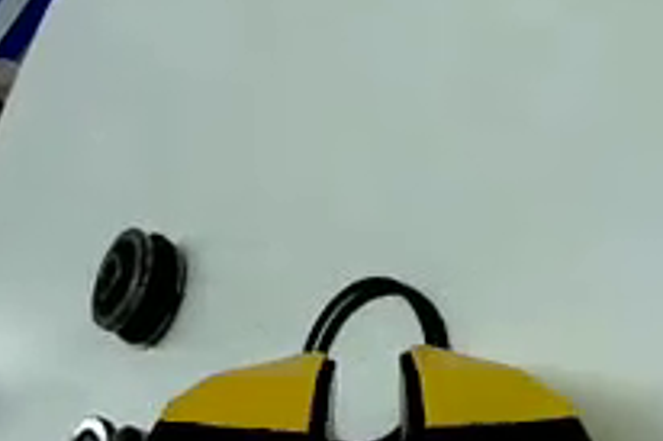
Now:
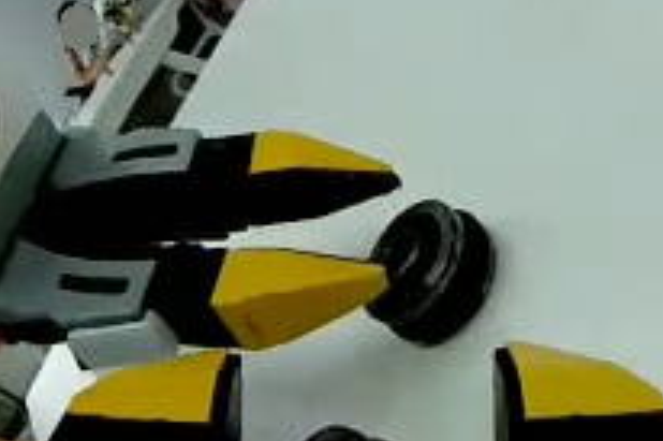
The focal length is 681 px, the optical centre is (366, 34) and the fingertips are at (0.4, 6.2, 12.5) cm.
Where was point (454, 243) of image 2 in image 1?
[145, 260]
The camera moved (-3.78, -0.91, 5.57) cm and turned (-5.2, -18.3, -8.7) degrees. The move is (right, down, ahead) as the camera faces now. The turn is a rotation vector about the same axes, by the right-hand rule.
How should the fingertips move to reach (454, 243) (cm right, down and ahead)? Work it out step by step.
Same point in image 1: (145, 260)
Lens distortion: too large to triangulate
Depth by eye ≈ 18.6 cm
Right of the camera ≈ 2.5 cm
Down from the camera ≈ 5.9 cm
Offset = (right, down, depth) - fingertips = (2.5, 5.9, 18.6) - (0.4, 6.2, 12.5) = (2.1, -0.3, 6.1) cm
Is that point where the fingertips would close? no
